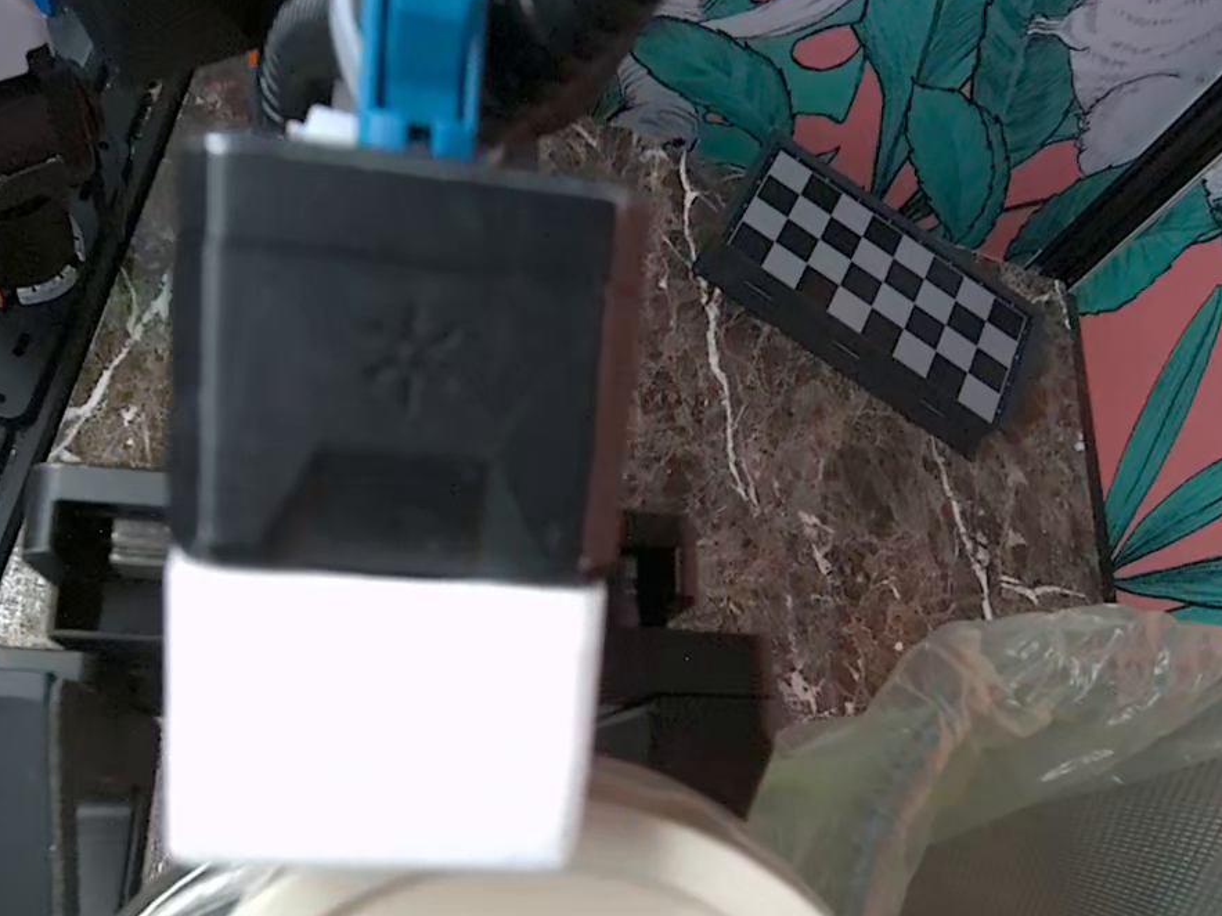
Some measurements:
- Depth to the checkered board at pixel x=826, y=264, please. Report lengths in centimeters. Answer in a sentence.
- Looking through the camera, the checkered board at pixel x=826, y=264 is about 66.9 cm away.
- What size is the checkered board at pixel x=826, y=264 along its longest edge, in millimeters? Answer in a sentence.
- From one end to the other, the checkered board at pixel x=826, y=264 is roughly 233 mm.
